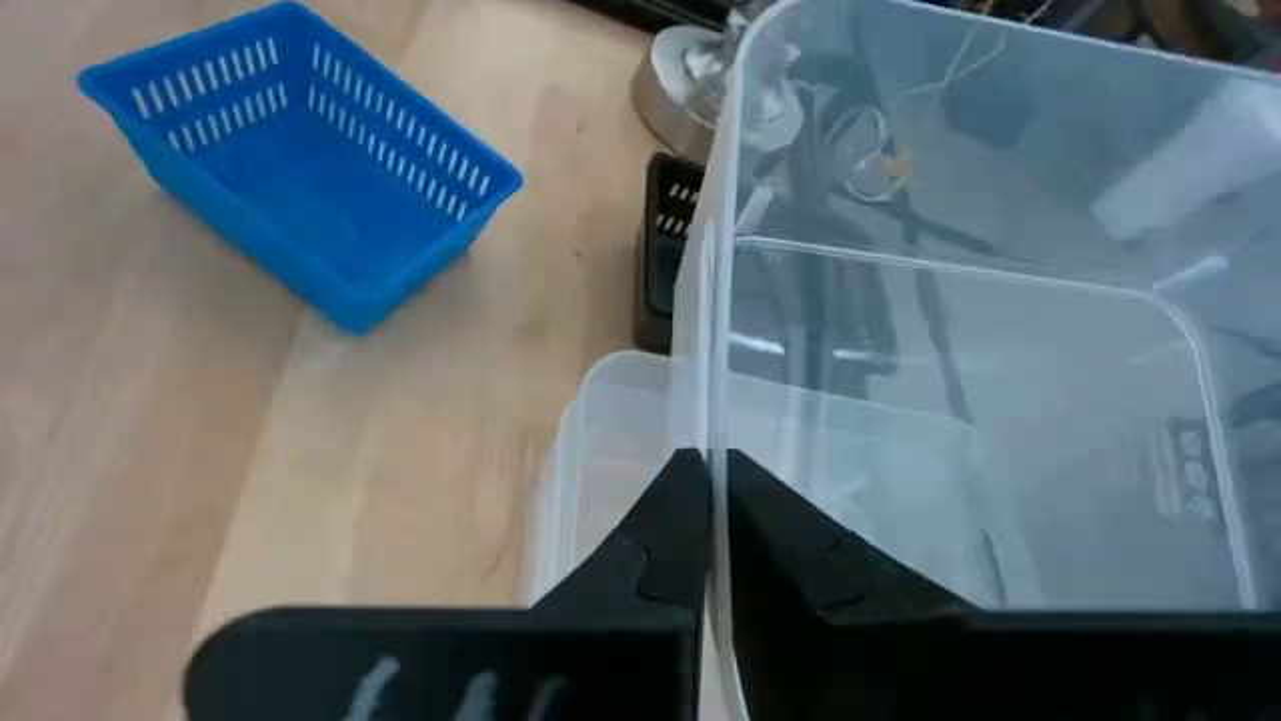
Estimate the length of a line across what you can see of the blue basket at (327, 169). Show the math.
Physical size ≈ 11.5 cm
Edge pixels: (221, 232), (362, 50)
Size in pixels = √((362 - 221)² + (232 - 50)²) = 230 px
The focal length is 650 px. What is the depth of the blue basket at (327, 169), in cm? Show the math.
Depth = focal length · physical size / size in pixels = 650 · 11.5 / 230 = 32.5 cm
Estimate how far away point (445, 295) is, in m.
0.338
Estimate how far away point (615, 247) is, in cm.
40.2
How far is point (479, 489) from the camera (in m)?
0.294
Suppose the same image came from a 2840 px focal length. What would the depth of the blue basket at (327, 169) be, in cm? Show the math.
Depth = focal length · physical size / size in pixels = 2840 · 11.5 / 230 = 142.0 cm
